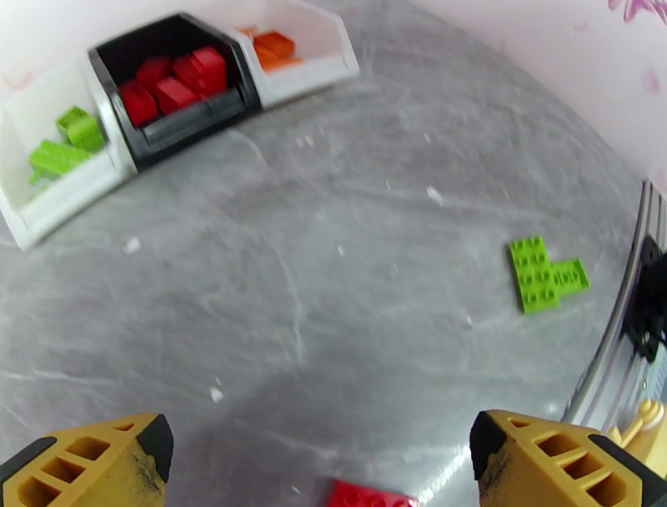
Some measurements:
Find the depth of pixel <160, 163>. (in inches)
10.8
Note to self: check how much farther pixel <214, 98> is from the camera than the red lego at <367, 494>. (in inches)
3.4
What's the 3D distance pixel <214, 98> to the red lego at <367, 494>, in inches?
12.2
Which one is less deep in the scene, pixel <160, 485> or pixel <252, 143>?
pixel <160, 485>
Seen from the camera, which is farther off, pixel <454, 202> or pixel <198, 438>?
pixel <454, 202>
